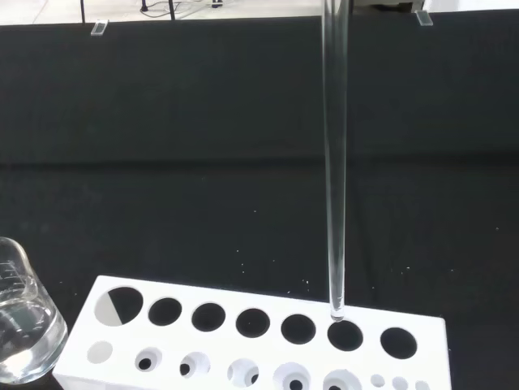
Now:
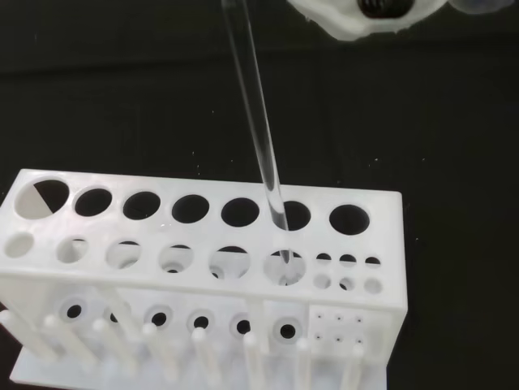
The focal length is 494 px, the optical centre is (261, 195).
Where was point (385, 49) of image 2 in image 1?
[412, 162]
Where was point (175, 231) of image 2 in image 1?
[240, 345]
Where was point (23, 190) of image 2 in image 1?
[101, 296]
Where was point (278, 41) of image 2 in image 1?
[314, 148]
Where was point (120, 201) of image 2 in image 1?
[189, 311]
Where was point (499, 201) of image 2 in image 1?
out of view
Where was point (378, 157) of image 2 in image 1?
[409, 265]
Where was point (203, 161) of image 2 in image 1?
[246, 260]
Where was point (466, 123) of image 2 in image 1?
[490, 237]
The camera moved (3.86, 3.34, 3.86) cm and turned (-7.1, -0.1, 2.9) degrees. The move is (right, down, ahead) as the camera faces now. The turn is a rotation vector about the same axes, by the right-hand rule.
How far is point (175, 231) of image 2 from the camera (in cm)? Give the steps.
Same point in image 1: (240, 345)
Lens distortion: small
With the camera's turn undone = (240, 345) rotated by (7.1, 0.1, -2.9) degrees = (247, 281)
Shift in x = 247 - 175 = 72 px
Pixels from centre = 247 - 261 = -14 px
Depth = (focal length × move right - pixels from centre × move ahead) / shift = (494 × 3.86 - (-14) × 3.86) / 72 = (1906.84 - (-54.04)) / 72 = 1960.88 / 72 = 27.2 cm
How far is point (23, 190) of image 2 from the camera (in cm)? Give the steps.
Same point in image 1: (101, 296)
Lens distortion: small
With the camera's turn undone = (101, 296) rotated by (7.1, 0.1, -2.9) degrees = (109, 241)
Shift in x = 109 - 23 = 86 px
Pixels from centre = 109 - 261 = -152 px
Depth = (focal length × move right - pixels from centre × move ahead) / shift = (494 × 3.86 - (-152) × 3.86) / 86 = (1906.84 - (-586.72)) / 86 = 2493.56 / 86 = 29.0 cm
